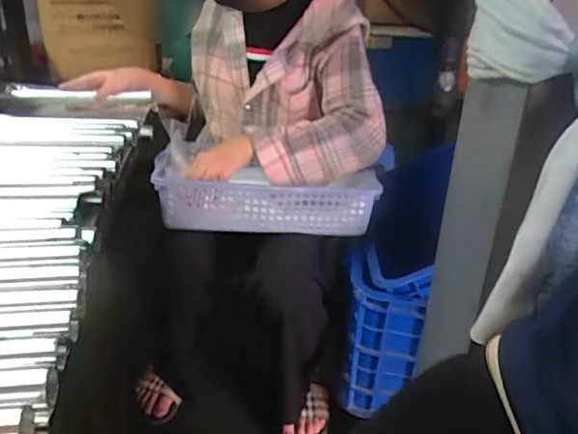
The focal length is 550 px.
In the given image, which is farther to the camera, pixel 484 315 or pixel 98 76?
pixel 98 76

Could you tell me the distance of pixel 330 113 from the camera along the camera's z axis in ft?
3.149

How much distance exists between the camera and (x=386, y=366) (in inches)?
34.35

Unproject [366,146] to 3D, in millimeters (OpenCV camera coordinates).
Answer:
(133, -120, 941)

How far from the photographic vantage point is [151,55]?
139.7cm

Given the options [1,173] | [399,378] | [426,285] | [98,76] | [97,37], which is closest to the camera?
[1,173]

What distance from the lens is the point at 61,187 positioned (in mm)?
674

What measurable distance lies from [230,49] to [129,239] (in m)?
0.386

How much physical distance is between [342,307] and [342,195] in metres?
0.267

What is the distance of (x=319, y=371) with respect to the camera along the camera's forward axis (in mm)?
1117

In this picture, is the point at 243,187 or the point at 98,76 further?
the point at 98,76

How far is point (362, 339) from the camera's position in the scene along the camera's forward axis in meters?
0.858

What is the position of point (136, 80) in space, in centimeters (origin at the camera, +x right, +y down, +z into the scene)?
(-29.9, -26.7, 107.9)

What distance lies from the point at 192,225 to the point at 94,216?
8.27 inches

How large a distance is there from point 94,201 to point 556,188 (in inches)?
21.65

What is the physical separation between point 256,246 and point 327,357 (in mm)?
347

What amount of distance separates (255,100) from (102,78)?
32.3 centimetres

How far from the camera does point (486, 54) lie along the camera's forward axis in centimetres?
34.8

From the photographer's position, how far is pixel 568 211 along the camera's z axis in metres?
0.317

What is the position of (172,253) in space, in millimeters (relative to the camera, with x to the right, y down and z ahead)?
(-192, 60, 906)

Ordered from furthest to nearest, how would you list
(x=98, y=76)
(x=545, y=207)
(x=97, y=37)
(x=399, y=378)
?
(x=97, y=37) > (x=98, y=76) > (x=399, y=378) > (x=545, y=207)

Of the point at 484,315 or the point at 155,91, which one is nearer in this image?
the point at 484,315

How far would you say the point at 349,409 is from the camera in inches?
36.30
